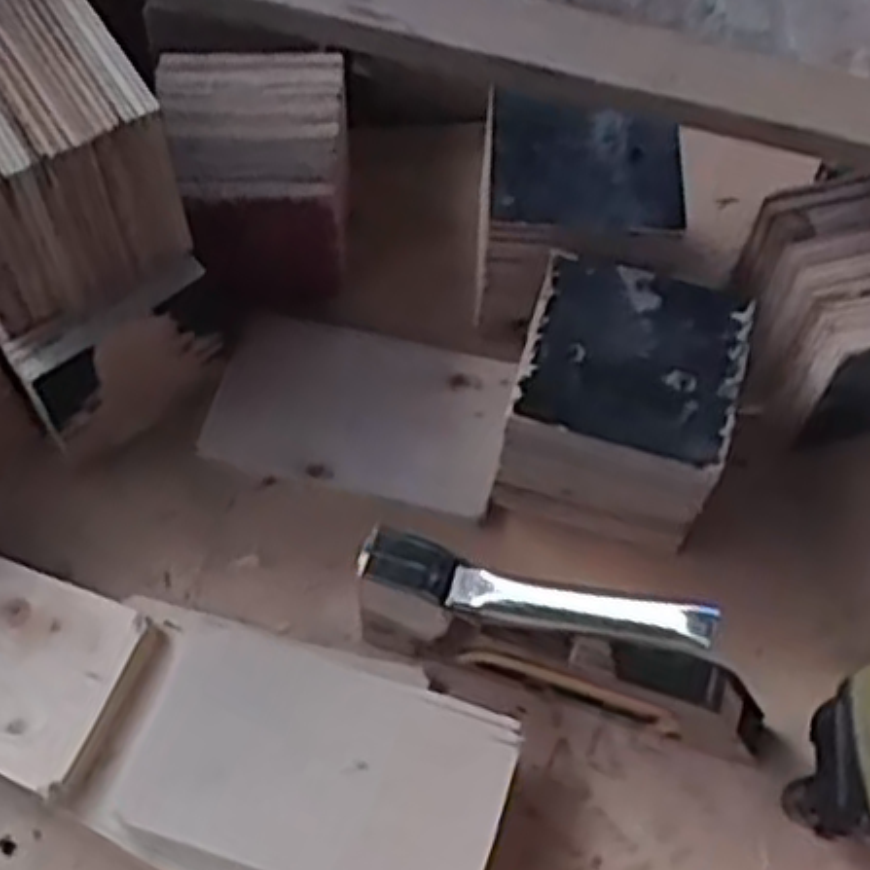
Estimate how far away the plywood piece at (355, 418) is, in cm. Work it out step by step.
Edge pixels: (217, 386), (503, 442)
True span: about 14.1 cm
Span in the image = sqrt((503 - 217)^2 + (442 - 386)^2) = 291 px
Focal length: about 1210 px
Depth = focal length * true span / span in the image = 1210 * 14.1 / 291 = 58.6 cm
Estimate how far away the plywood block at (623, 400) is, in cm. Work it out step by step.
Edge pixels: (657, 272), (594, 531)
True span: about 12.0 cm
Span in the image = sqrt((657 - 594)^2 + (531 - 272)^2) = 267 px
Depth = focal length * true span / span in the image = 1210 * 12.0 / 267 = 54.4 cm
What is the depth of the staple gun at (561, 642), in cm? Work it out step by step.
Edge pixels: (356, 580), (762, 709)
True span: about 17.1 cm
Span in the image = sqrt((762 - 356)^2 + (709 - 580)^2) = 426 px
Depth = focal length * true span / span in the image = 1210 * 17.1 / 426 = 48.6 cm
